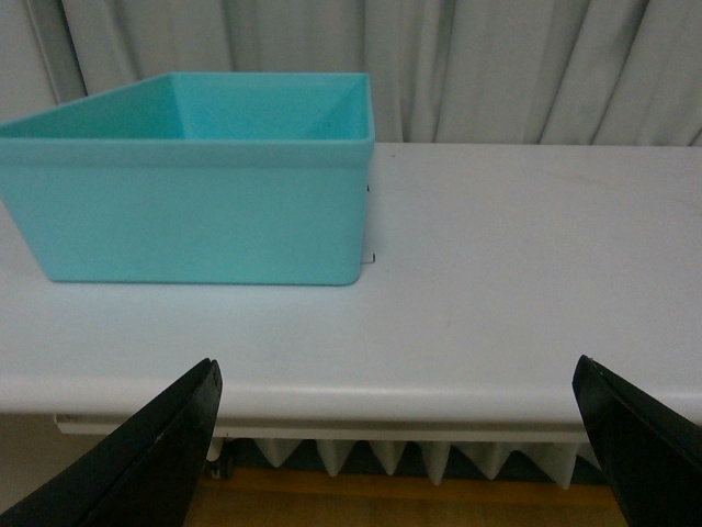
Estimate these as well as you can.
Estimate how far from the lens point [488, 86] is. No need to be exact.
0.59 metres

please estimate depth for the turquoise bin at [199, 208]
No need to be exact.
0.29 metres

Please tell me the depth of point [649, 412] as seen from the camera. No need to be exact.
0.08 metres

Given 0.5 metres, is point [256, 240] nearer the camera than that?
yes

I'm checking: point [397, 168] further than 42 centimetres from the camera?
yes

